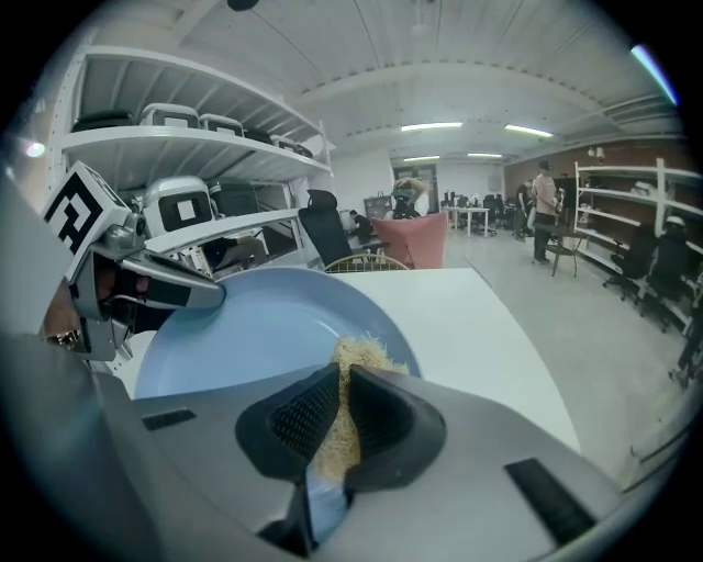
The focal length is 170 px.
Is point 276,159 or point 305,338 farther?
point 276,159

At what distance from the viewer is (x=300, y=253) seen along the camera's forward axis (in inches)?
68.15

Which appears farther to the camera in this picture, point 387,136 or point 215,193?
point 387,136

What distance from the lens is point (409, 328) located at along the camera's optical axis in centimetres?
24.7

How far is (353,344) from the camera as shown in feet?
0.394

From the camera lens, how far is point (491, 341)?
0.596ft

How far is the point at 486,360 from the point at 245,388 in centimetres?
24.7

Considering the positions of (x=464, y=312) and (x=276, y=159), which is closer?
(x=464, y=312)

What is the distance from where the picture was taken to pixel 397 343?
0.144 m

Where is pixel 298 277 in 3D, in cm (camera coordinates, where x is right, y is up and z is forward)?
(-5.1, 0.9, 16.8)

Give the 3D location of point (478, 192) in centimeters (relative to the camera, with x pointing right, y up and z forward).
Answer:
(420.4, 299.3, 412.4)

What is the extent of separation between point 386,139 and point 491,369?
17.026ft

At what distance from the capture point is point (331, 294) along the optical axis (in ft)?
0.546

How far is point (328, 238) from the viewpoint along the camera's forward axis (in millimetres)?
1178

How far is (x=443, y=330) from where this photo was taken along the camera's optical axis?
226 millimetres

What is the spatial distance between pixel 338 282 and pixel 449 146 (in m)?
6.383

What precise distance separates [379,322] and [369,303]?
2.0 cm

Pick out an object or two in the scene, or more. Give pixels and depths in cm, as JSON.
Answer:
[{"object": "plate", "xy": [254, 330], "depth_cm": 16.2}, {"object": "sponge", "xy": [359, 353], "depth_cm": 11.5}]
